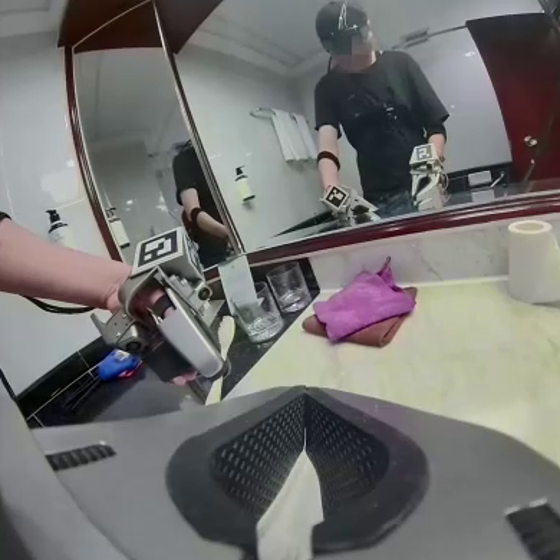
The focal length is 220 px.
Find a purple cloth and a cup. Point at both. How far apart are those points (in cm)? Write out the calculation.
Purple cloth: at (371, 297), depth ≈ 36.2 cm
Cup: at (259, 318), depth ≈ 39.0 cm
Difference across the image ≈ 20.3 cm
Depth difference = 39.0 − 36.2 = 2.8 cm
Straight-line distance = √(difference across the image² + depth difference²) = √(20.3² + 2.8²) = 20.5 cm
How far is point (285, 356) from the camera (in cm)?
33.4
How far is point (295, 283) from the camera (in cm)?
46.2
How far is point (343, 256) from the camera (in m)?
0.444
